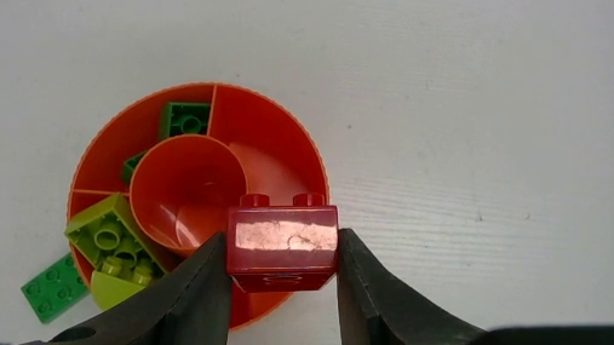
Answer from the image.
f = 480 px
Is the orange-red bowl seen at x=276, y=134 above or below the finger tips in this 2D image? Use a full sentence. The orange-red bowl seen at x=276, y=134 appears above the finger tips in the 2D image.
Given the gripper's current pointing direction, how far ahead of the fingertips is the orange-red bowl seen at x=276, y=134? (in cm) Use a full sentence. The along-axis distance from the fingertips to the orange-red bowl seen at x=276, y=134 works out to 14.1 centimetres.
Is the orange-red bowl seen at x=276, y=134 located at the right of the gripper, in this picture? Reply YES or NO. NO
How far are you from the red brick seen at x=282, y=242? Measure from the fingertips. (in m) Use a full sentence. The Euclidean distance from the gripper fingertips to the red brick seen at x=282, y=242 is 0.015 metres.
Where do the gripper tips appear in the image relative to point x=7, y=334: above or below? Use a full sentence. In the image, the gripper tips are above point x=7, y=334.
